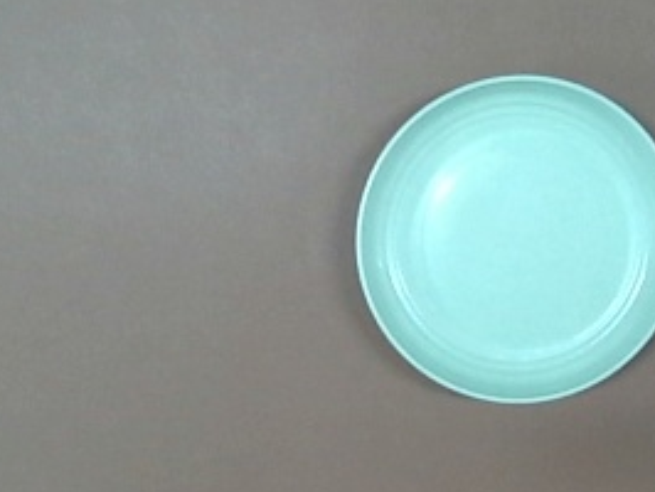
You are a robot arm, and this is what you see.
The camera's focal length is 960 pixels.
Operator: camera to point [203, 158] distance pls
In cm, please. Return JSON.
Robot: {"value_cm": 63.1}
Operator: depth from camera for point [567, 220]
In cm, please. Return JSON.
Robot: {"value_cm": 59.2}
Operator: Estimate how far point [301, 468] lies from point [35, 43] in the physical scene. In cm, please. Return JSON.
Robot: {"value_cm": 32.2}
Operator: What's the camera's distance to point [651, 57] in cm? Return JSON.
Robot: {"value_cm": 58.5}
Operator: Estimate the distance between the camera and point [471, 126]. In cm, please. Return JSON.
Robot: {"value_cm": 59.4}
Operator: What depth does the camera see point [28, 60] at in cm? Return JSON.
Robot: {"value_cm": 64.4}
